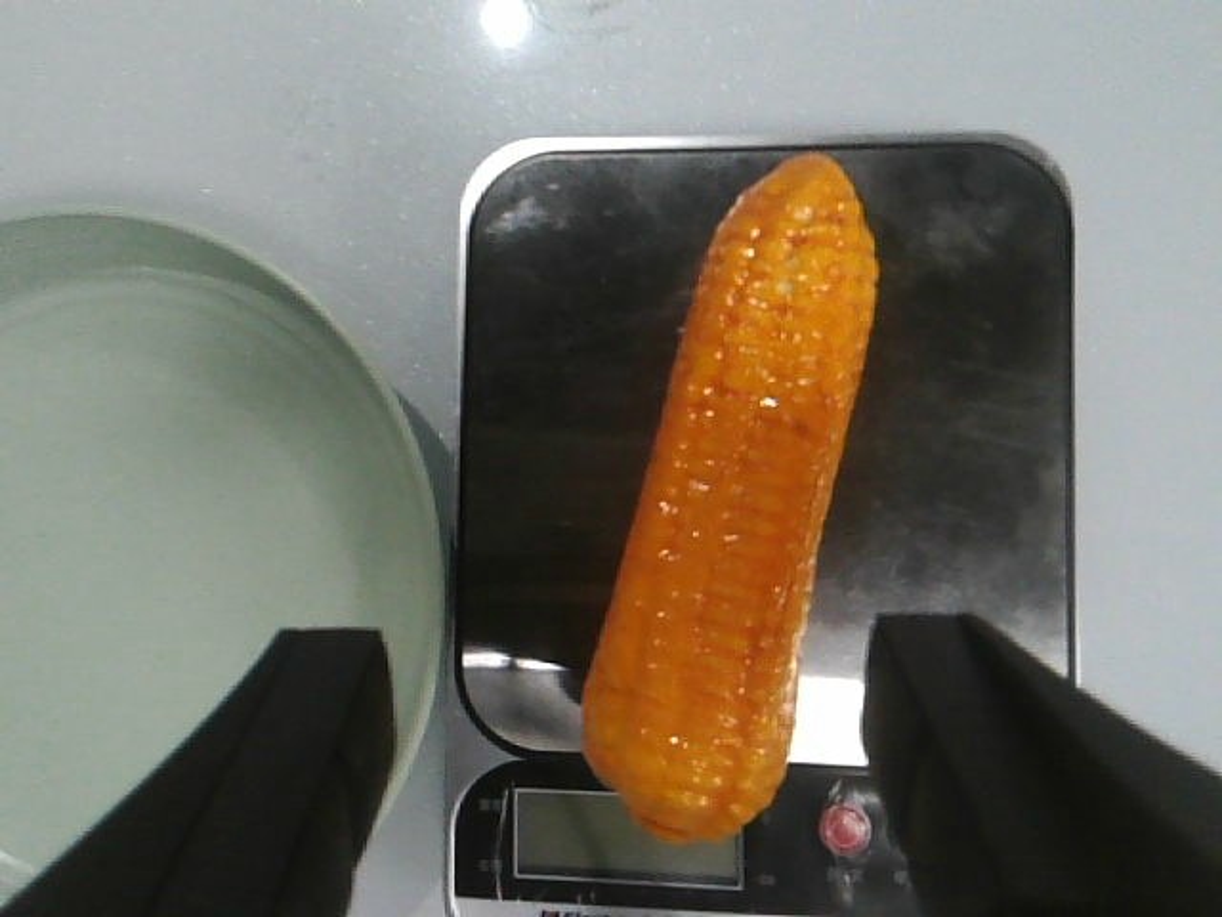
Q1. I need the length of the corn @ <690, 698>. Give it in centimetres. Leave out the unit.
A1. 13.3

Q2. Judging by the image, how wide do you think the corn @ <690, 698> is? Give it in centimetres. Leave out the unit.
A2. 3.4

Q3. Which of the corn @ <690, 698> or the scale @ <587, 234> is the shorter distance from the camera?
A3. corn

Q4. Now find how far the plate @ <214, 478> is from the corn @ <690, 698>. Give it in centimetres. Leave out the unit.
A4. 15.1

